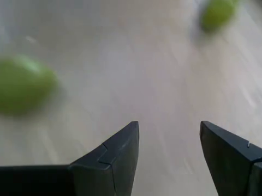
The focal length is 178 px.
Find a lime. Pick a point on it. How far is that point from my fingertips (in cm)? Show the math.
Where the fingertips would meet: pixel (173, 128), depth ≈ 10.9 cm
Lime: pixel (13, 84), depth ≈ 12.9 cm
Ahead = object depth - fingertip depth = 12.9 - 10.9 = 2.0 cm
Right of the fingertips ≈ -11.5 cm
Down from the fingertips ≈ -2.9 cm
Straight-line distance = √(ahead² + right² + down²) = √(2.0² + (-11.5)² + (-2.9)²) = 12.0 cm
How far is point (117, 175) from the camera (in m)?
0.064
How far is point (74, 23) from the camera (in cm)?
19.8
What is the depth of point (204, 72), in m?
0.215
